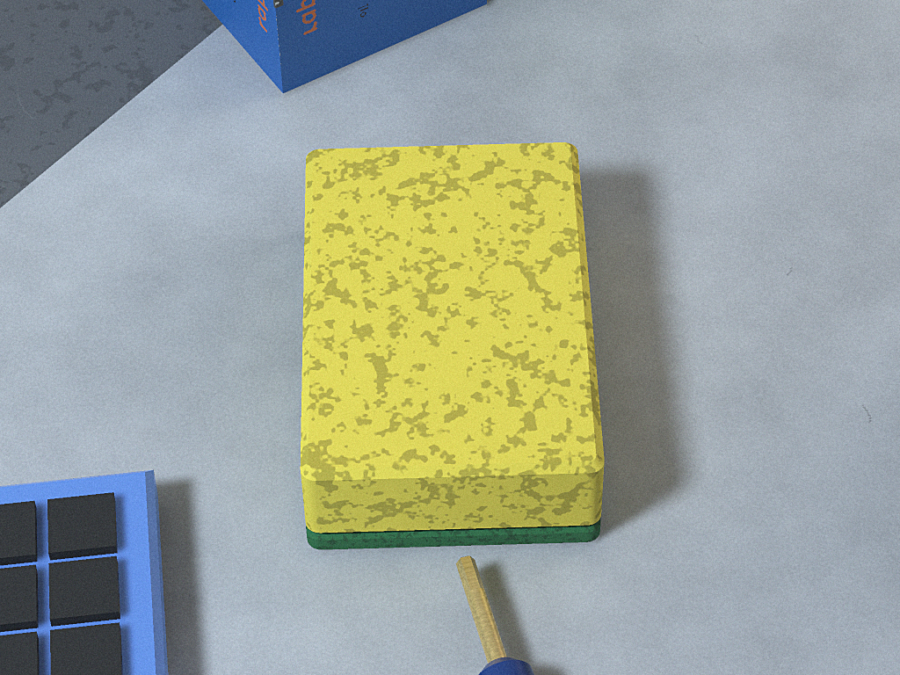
In camera coordinates, the spot at pixel 373,507 has a depth of 581 millimetres.
Measured from the camera, the sponge located at 448,349 is 596 millimetres away.
Comparing how far the spot at pixel 54,508 and the spot at pixel 713,87 are from the camera, the nearer is the spot at pixel 54,508.
